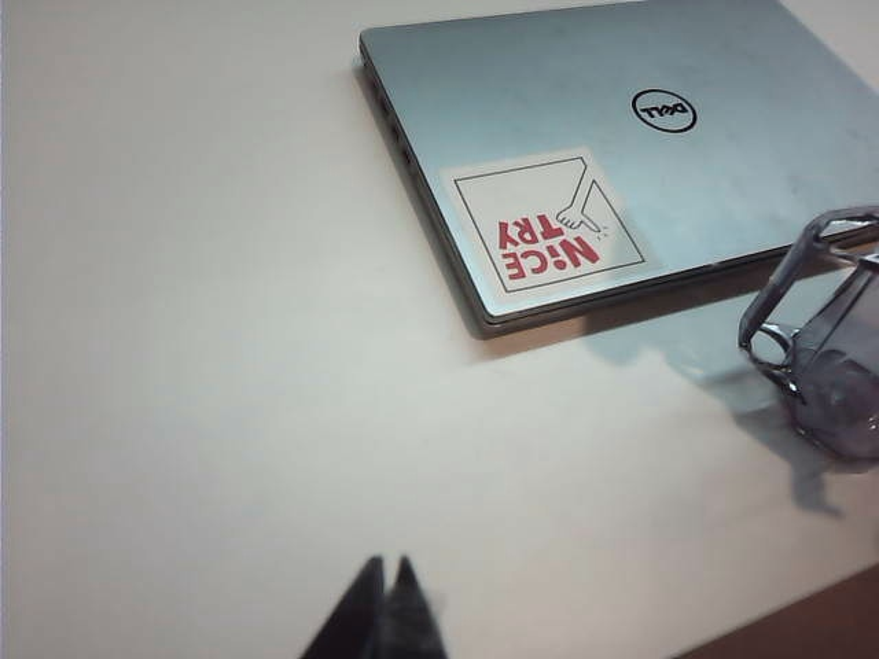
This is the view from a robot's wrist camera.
Forward distance along the tool axis, fingertips to the laptop (centimeters)? Tell me briefly. Around 29.5 centimetres forward.
L/R offset to the laptop from the tips (centimeters)? Tell me briefly. Probably 7.8 centimetres to the right.
Give the distance from the end effector fingertips to the cup. (Unit: centimeters) Tell me briefly. The cup is 24.2 centimetres away.
